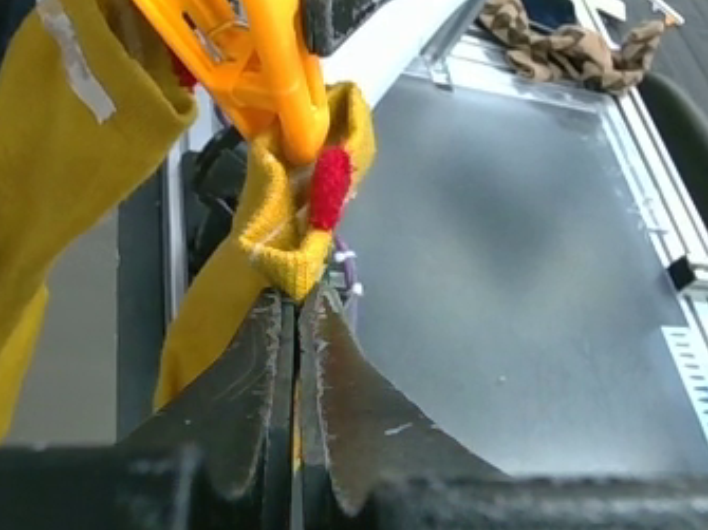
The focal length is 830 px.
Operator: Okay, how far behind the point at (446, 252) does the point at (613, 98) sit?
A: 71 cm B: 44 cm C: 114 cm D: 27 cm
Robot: D
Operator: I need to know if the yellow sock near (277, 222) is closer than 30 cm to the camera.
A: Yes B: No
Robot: A
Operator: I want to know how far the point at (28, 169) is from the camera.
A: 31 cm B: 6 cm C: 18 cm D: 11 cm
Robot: C
